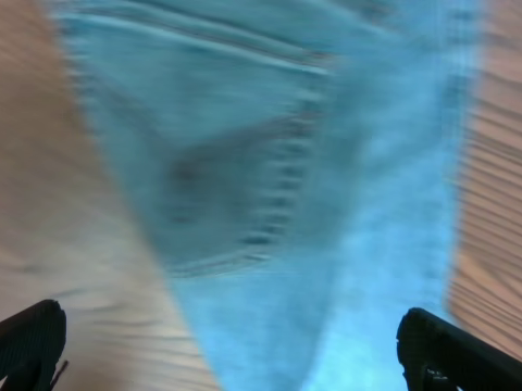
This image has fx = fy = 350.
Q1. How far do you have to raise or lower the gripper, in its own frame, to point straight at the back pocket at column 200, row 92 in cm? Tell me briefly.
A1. Nudge it 3.4 cm up.

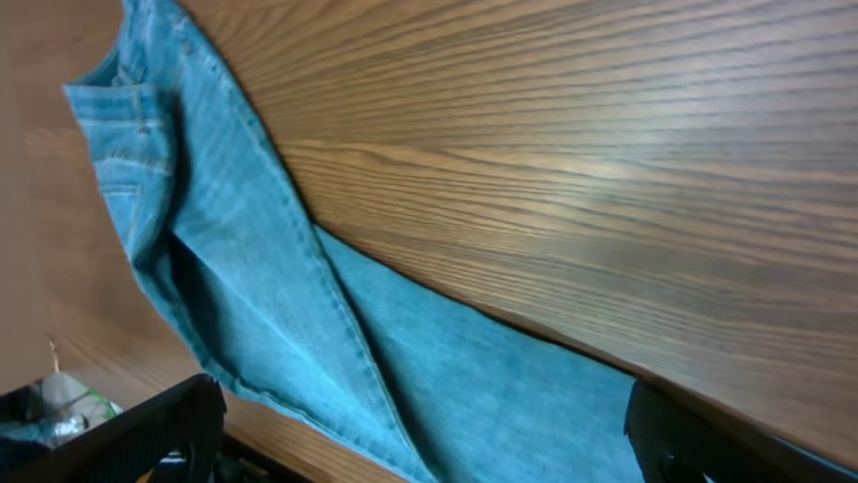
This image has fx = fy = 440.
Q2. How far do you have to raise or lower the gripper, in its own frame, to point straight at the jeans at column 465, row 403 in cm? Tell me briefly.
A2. Nudge it 20.1 cm down.

